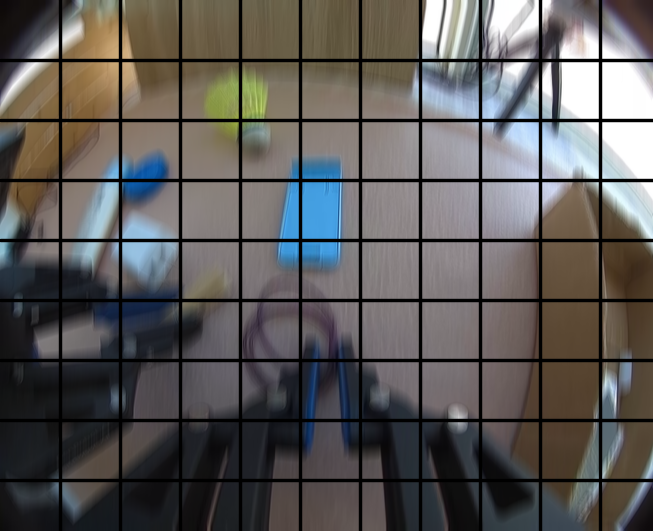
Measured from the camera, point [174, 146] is 20.5 cm away.
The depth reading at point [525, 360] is 11.6 cm.
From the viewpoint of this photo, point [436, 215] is 15.4 cm away.
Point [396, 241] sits 14.8 cm from the camera.
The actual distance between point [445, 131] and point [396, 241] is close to 14.4 cm.
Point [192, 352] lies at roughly 12.9 cm from the camera.
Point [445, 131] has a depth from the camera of 19.0 cm.
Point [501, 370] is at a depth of 11.6 cm.
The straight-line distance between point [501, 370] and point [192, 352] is 18.3 cm.
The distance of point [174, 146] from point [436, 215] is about 26.5 cm.
